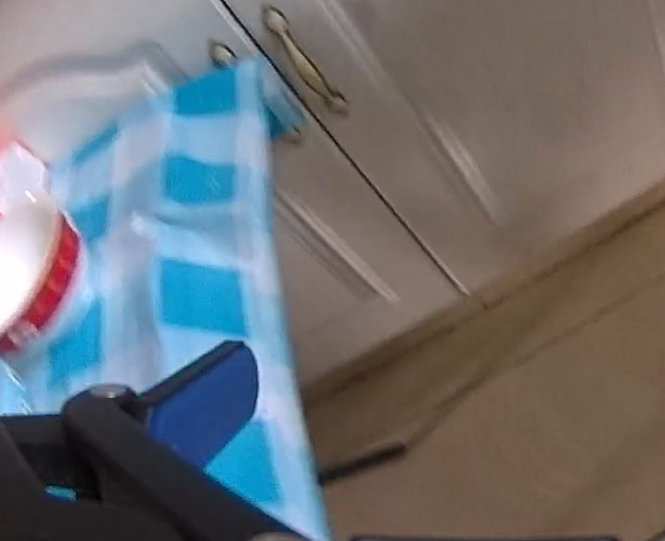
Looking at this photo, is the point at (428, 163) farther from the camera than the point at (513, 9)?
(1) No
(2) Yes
(2)
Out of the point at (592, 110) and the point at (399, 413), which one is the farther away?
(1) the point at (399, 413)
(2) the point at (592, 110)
(1)
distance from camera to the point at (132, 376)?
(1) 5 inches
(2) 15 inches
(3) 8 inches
(2)
